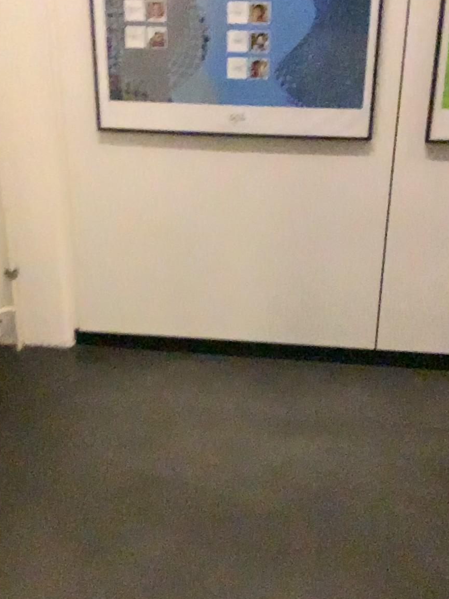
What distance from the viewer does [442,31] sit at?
2555 millimetres

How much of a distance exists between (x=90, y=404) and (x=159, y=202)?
2.45 feet

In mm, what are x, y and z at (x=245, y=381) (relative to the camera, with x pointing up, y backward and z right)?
(-287, -2898, 72)

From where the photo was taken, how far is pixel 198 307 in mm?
3057

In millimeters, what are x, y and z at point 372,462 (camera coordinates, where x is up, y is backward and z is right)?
(-484, -2439, 441)

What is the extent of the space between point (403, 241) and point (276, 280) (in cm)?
47

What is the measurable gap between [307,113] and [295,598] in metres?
1.52

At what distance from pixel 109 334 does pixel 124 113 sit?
2.77 ft

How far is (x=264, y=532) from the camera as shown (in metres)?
2.15

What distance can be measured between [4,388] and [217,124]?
1.15 metres

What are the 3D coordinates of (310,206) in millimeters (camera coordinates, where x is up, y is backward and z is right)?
(321, -2851, 299)

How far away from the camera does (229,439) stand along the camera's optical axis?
2.56 meters

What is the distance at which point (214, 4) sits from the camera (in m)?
2.60

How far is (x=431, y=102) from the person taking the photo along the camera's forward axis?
2.66 meters

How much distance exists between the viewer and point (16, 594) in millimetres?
1934

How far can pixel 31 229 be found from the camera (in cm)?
301

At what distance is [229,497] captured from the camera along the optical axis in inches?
89.9
